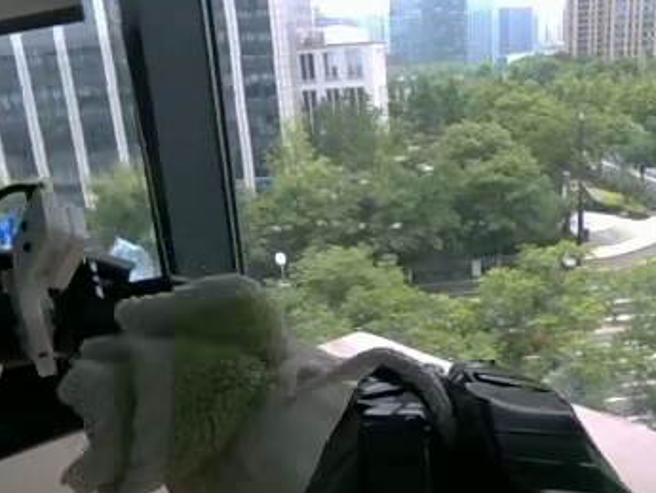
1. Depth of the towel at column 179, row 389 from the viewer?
15.2 centimetres.
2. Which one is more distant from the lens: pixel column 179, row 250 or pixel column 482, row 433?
Pixel column 179, row 250.
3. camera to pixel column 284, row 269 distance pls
133.9 centimetres.
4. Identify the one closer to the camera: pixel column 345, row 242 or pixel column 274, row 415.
Pixel column 274, row 415.
